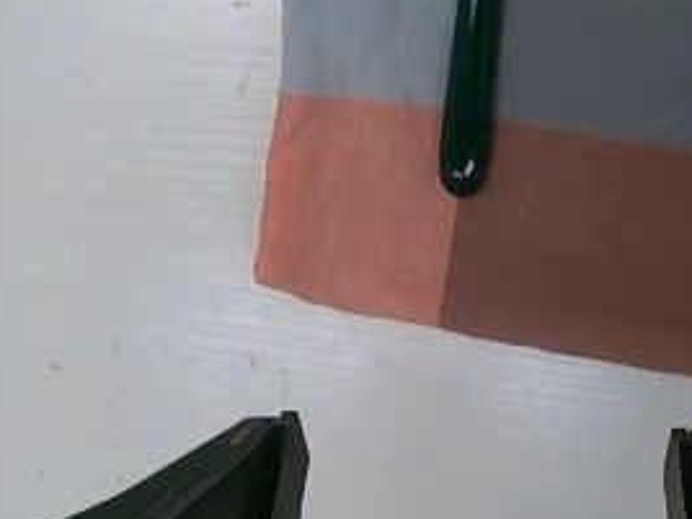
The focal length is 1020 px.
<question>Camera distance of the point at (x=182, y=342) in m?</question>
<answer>0.383m</answer>
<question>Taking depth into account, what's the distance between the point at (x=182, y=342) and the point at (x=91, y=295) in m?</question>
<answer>0.036m</answer>
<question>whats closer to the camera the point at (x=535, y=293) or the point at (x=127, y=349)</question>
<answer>the point at (x=535, y=293)</answer>
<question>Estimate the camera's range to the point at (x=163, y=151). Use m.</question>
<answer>0.359m</answer>
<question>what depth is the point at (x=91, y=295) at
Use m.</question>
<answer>0.385m</answer>
